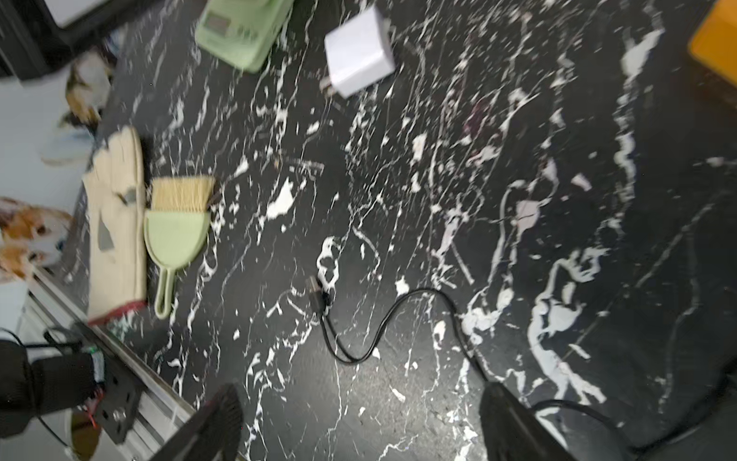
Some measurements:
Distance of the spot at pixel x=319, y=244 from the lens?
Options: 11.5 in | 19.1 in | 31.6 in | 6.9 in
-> 11.5 in
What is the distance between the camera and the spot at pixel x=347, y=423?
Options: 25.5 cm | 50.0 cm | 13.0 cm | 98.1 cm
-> 25.5 cm
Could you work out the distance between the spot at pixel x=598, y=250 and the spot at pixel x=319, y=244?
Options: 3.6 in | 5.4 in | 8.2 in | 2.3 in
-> 8.2 in
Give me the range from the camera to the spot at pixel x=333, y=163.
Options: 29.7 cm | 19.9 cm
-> 29.7 cm
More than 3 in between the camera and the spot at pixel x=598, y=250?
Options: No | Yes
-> Yes
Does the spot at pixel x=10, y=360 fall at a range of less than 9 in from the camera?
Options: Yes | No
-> No
